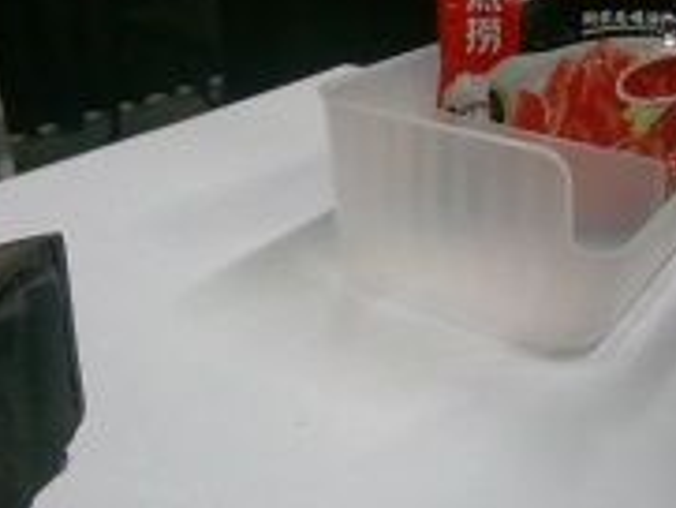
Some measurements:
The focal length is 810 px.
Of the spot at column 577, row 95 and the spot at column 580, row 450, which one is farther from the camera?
the spot at column 577, row 95
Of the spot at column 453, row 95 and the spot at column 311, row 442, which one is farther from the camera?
the spot at column 453, row 95
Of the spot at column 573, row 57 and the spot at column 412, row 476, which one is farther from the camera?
the spot at column 573, row 57
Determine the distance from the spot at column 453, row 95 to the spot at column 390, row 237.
10.9 centimetres
